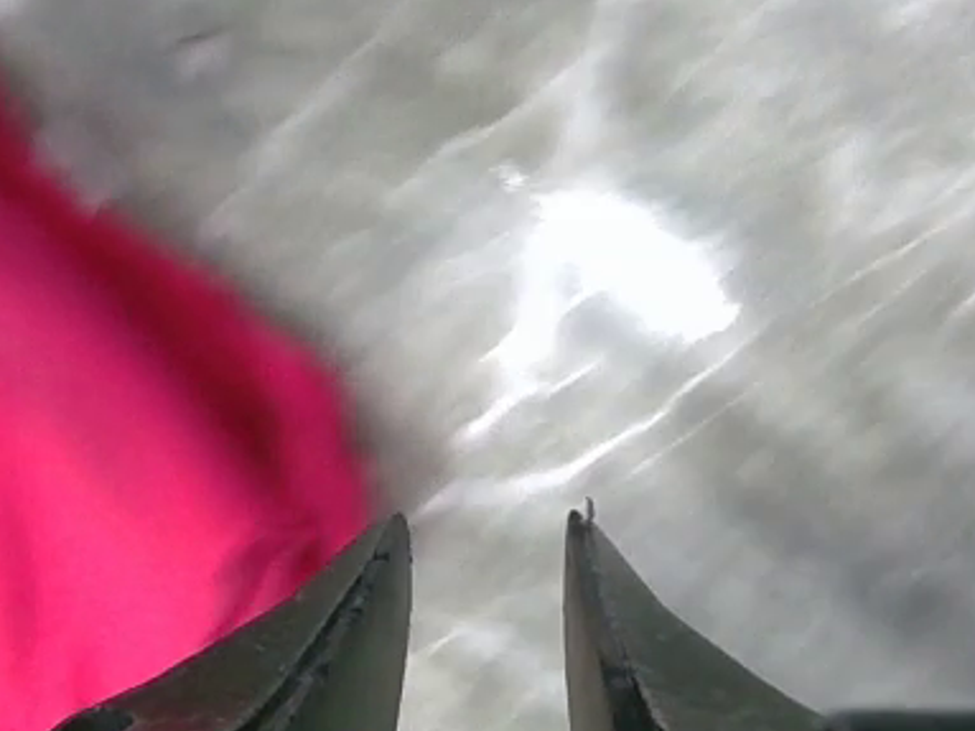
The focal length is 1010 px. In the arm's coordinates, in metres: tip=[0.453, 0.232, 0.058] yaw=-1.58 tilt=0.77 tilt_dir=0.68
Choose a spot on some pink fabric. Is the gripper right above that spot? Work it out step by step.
Pink fabric: pixel (31, 462)
Going straight down, the gripper lands at: (606, 464)
Error right in the picture ~ -0.128 m
Error up in the picture ~ -0.014 m
Picture right, in the arm's axes = (cos(yaw), sin(yaw)) = (cos(-1.58), sin(-1.58)) = (-0.009, -1.000)
Picture up, in the arm's axes = (-sin(yaw), cos(yaw)) = (1.000, -0.009)
Move = error right * picture right + error up * picture up = -0.128 * (-0.009, -1.000) + (-0.014) * (1.000, -0.009) = (-0.013, 0.128) m
Goal = tip + move = (0.453, 0.232) + (-0.013, 0.128) = (0.440, 0.360) m
Distance to move = sqrt((-0.013)**2 + 0.128**2) = 0.129 m
Lined up (within 0.02 m)? 0.129 >= 0.02, so no
